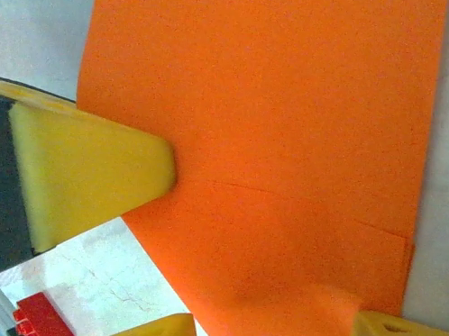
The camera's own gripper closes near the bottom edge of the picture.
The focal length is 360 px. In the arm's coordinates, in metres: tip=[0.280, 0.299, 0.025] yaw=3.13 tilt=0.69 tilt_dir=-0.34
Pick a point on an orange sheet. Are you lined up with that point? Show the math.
Orange sheet: pixel (288, 91)
Spot straight below the gripper: (299, 311)
Error right in the picture ≈ -0.003 m
Error up in the picture ≈ 0.061 m
Picture right, in the arm's axes = (cos(yaw), sin(yaw)) = (cos(3.13), sin(3.13)) = (-1.000, 0.012)
Picture up, in the arm's axes = (-sin(yaw), cos(yaw)) = (-0.012, -1.000)
Move = error right * picture right + error up * picture up = -0.003 * (-1.000, 0.012) + 0.061 * (-0.012, -1.000) = (0.002, -0.061) m
Goal = tip + move = (0.280, 0.299) + (0.002, -0.061) = (0.282, 0.238) m
Length of the move = sqrt(0.002^2 + (-0.061)^2) = 0.061 m
Lined up (within 0.02 m)? 0.061 >= 0.02, so no
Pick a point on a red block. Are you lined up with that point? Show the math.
Red block: pixel (47, 334)
Spot straight below the gripper: (299, 311)
Error right in the picture ≈ -0.233 m
Error up in the picture ≈ -0.110 m
Picture right, in the arm's axes = (cos(yaw), sin(yaw)) = (cos(3.13), sin(3.13)) = (-1.000, 0.012)
Picture up, in the arm's axes = (-sin(yaw), cos(yaw)) = (-0.012, -1.000)
Move = error right * picture right + error up * picture up = -0.233 * (-1.000, 0.012) + (-0.110) * (-0.012, -1.000) = (0.234, 0.107) m
Goal = tip + move = (0.280, 0.299) + (0.234, 0.107) = (0.514, 0.406) m
Length of the move = sqrt(0.234^2 + 0.107^2) = 0.257 m
Lined up (within 0.02 m)? 0.257 >= 0.02, so no
